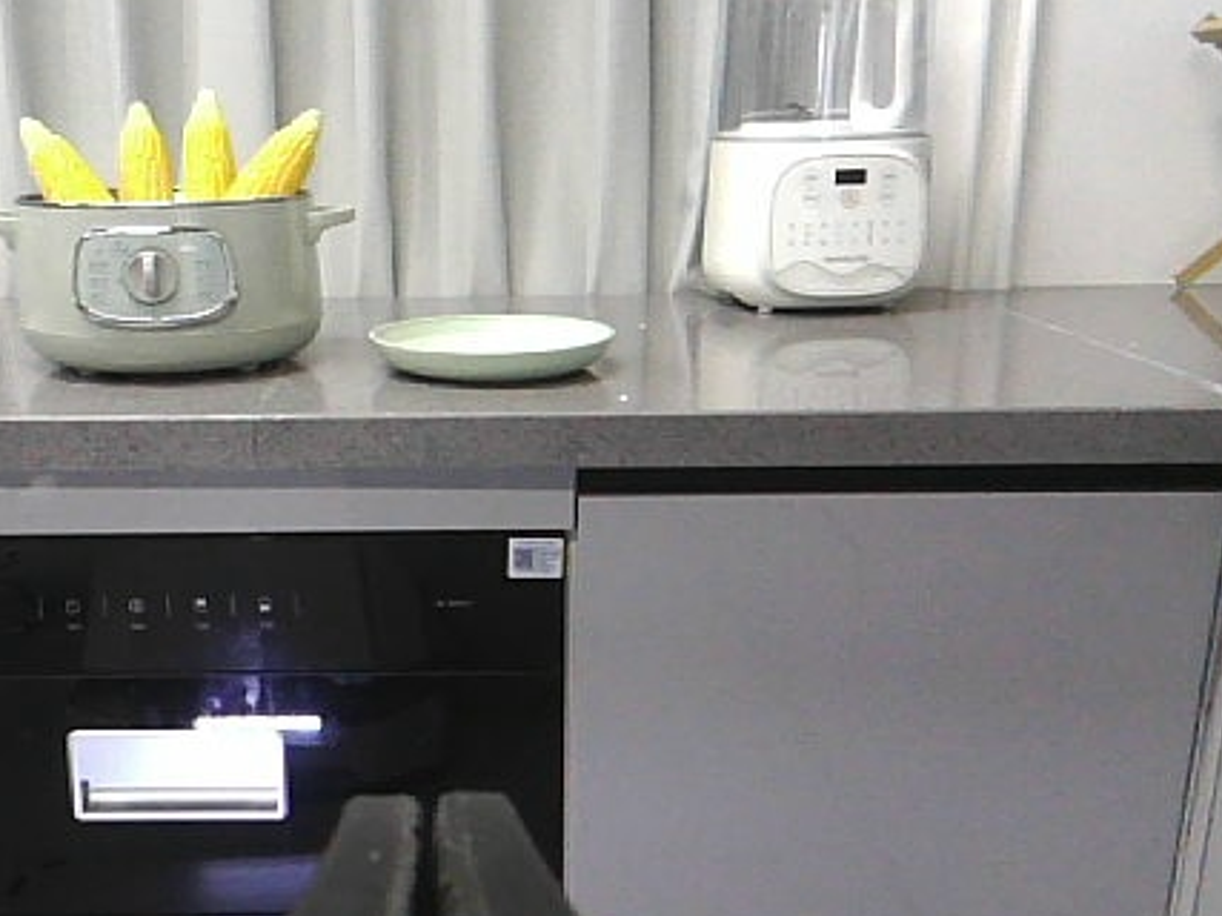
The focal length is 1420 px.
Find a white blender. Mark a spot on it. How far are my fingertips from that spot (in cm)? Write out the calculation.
Where the fingertips would meet: pixel (434, 904), depth ~ 12.0 cm
White blender: pixel (822, 115), depth ~ 141.8 cm
Ahead = object depth - fingertip depth = 141.8 - 12.0 = 129.8 cm
Right of the fingertips ~ 38.7 cm
Down from the fingertips ~ -46.4 cm
Distance = sqrt(ahead**2 + right**2 + down**2) = sqrt(129.8**2 + 38.7**2 + (-46.4)**2) = 143.2 cm
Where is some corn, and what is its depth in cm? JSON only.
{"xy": [207, 161], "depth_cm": 122.0}
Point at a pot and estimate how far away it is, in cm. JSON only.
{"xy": [158, 287], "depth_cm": 105.6}
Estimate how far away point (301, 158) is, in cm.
118.1
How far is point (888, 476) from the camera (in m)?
1.005
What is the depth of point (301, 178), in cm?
118.7
